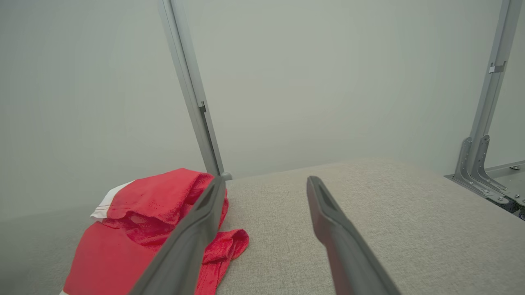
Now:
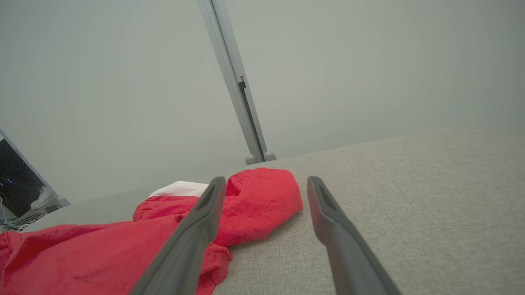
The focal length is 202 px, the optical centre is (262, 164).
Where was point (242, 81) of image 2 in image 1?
[202, 105]
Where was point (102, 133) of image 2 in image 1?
[45, 146]
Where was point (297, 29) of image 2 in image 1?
[254, 67]
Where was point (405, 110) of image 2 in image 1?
[343, 141]
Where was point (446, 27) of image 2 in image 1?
[371, 78]
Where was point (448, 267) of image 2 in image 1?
hidden
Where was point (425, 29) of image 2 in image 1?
[356, 79]
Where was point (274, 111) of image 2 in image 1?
[232, 136]
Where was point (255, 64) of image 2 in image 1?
[216, 92]
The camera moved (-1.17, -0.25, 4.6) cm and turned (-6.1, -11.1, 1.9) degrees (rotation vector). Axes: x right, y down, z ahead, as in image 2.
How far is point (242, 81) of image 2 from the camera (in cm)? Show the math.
Match in image 1: (202, 105)
Lens distortion: small
Without the rotation = (202, 105) rotated by (6.1, 11.1, -1.9) degrees = (239, 85)
Shift in y = 85 - 81 = 4 px, too small to triangulate
Depth ≈ 61.3 cm
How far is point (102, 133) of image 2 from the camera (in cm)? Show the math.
Match in image 1: (45, 146)
Lens distortion: too large to triangulate
Depth ≈ 73.8 cm
